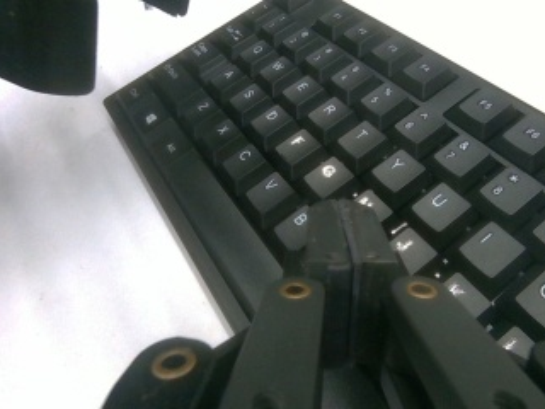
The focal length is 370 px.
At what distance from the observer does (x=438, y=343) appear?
0.172ft

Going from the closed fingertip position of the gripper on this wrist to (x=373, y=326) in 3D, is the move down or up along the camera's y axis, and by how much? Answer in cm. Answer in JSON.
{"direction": "down", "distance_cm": 1.8}

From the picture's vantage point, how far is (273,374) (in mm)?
49

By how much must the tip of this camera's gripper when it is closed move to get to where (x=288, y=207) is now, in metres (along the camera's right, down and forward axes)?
(-0.013, -0.006, 0.017)

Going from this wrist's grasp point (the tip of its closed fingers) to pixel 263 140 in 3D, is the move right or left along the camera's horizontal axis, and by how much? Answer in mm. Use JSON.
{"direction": "left", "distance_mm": 22}

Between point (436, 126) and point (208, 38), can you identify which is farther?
point (208, 38)

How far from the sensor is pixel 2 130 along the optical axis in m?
0.226

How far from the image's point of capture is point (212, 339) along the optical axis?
128 mm

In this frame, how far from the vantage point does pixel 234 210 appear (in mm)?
134

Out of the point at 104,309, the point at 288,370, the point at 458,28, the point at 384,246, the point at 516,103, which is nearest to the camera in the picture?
the point at 288,370

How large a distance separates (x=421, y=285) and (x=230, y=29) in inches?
6.71

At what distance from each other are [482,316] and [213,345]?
85 mm

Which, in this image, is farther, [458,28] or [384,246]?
[458,28]

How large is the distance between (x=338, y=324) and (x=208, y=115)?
0.380 ft

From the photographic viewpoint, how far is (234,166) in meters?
0.143

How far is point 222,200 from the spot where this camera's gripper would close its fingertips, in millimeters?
46

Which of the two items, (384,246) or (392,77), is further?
(392,77)

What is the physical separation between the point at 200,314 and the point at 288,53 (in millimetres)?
120

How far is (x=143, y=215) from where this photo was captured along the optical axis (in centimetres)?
16.7

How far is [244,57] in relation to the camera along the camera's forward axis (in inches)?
6.91

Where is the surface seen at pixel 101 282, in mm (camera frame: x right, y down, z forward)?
(-68, 31, 154)

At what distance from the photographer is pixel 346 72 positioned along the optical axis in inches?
5.96

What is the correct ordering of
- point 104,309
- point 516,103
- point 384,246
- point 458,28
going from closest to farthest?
point 384,246 < point 516,103 < point 104,309 < point 458,28

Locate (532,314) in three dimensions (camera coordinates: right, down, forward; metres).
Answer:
(0.067, 0.028, 0.089)

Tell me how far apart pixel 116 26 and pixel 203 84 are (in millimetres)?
128

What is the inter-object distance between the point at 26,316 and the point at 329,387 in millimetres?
132

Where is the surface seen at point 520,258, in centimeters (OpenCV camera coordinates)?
(6.9, 1.5, 9.7)
